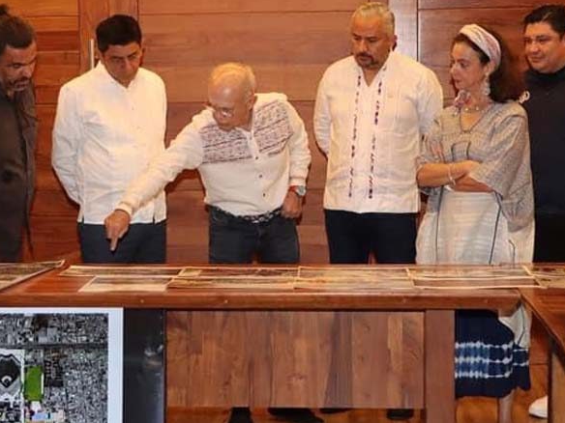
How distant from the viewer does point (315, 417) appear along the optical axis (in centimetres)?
444

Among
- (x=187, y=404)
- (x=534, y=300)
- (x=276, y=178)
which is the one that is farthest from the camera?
(x=276, y=178)

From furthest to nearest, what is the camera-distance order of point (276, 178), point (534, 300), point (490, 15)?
1. point (490, 15)
2. point (276, 178)
3. point (534, 300)

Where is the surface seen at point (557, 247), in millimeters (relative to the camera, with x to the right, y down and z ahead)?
(995, 131, 4333)

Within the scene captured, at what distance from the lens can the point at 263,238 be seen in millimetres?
4390

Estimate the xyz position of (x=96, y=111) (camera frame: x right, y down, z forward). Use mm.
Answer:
(-685, -368, 4425)

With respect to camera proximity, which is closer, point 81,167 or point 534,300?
point 534,300

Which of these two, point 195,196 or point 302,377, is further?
point 195,196

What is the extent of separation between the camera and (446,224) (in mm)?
3981

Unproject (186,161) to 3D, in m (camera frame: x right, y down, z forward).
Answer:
(-0.34, -0.17, 4.20)

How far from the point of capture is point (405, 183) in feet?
14.6

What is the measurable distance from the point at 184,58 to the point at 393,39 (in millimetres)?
1345

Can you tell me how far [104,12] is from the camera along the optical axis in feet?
18.2

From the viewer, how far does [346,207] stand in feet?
14.7

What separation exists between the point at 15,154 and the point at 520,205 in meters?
1.71

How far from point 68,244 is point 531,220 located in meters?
2.57

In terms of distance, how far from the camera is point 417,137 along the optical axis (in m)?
4.51

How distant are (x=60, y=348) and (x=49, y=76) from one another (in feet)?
8.30

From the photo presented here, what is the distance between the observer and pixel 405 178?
446 cm

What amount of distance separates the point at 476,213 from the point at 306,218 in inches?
67.7

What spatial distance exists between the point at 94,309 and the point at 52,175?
245 cm

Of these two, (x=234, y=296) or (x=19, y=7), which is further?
(x=19, y=7)

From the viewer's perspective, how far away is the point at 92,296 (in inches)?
129
